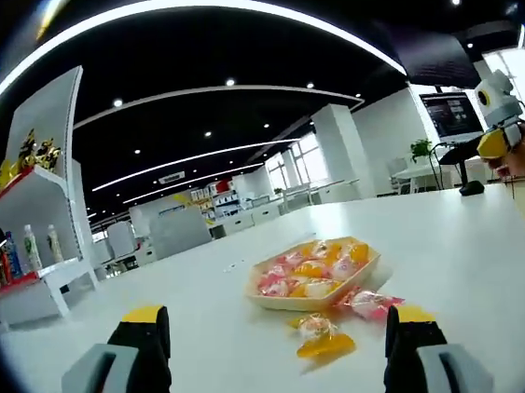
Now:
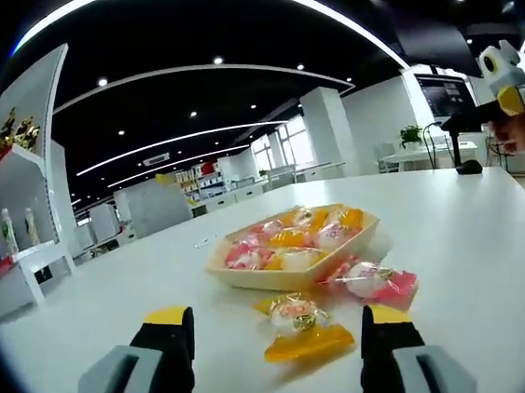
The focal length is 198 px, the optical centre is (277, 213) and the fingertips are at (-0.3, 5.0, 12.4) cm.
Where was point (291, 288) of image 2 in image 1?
[313, 309]
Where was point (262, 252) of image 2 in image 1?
[288, 281]
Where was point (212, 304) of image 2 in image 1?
[249, 321]
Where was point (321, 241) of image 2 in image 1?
[334, 272]
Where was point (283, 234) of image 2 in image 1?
[304, 266]
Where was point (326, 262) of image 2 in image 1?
[338, 291]
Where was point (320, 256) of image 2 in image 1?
[334, 286]
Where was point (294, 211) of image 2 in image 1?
[312, 243]
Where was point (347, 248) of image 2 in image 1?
[354, 279]
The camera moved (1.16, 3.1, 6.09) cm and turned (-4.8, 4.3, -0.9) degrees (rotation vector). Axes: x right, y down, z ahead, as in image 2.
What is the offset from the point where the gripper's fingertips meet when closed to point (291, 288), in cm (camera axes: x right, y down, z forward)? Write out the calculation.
In image 1: (313, 309)
Lens distortion: small
With the camera's turn undone = (313, 309) rotated by (4.8, -4.3, 0.9) degrees = (296, 289)
Parallax in x = 296 - 291 = 5 px, too small to triangulate
Depth ≈ 15.9 cm
Right of the camera ≈ 1.2 cm
Down from the camera ≈ 6.4 cm
Offset = (right, down, depth) - fingertips = (1.2, 6.4, 15.9) - (-0.3, 5.0, 12.4) = (1.5, 1.4, 3.5) cm
Would the fingertips close on that exact spot? no
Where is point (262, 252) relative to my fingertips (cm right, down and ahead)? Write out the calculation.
In image 1: (288, 281)
Lens distortion: too large to triangulate
Depth ≈ 21.7 cm
Right of the camera = (x - centre x) · depth / focal length = (262 - 277) · 21.7 / 198 = -1.6 cm
Down from the camera = (y - centre y) · depth / focal length = (252 - 213) · 21.7 / 198 = 4.3 cm
Offset = (right, down, depth) - fingertips = (-1.6, 4.3, 21.7) - (-0.3, 5.0, 12.4) = (-1.3, -0.7, 9.3) cm
Would the fingertips close on that exact spot? no
